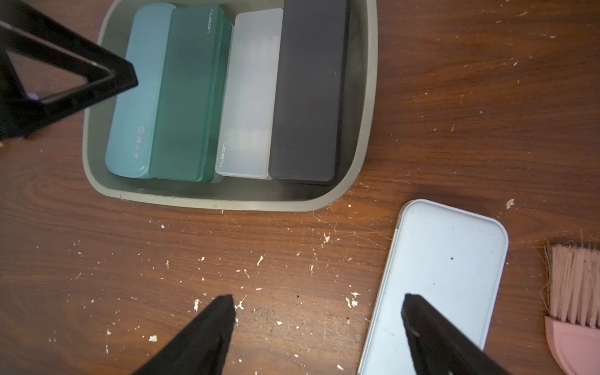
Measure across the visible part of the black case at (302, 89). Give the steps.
True size: about 7.1 cm
Edges: (276, 88), (342, 92)
Apparent size = sqrt((342 - 276)^2 + (92 - 88)^2) = 66 px
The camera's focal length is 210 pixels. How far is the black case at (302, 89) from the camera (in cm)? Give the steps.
Depth = focal length * true size / apparent size = 210 * 7.1 / 66 = 22.6 cm
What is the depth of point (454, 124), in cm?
22.8
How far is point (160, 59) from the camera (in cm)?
27.6
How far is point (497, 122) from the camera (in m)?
0.22
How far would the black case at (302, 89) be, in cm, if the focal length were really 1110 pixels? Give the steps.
Depth = focal length * true size / apparent size = 1110 * 7.1 / 66 = 119.4 cm
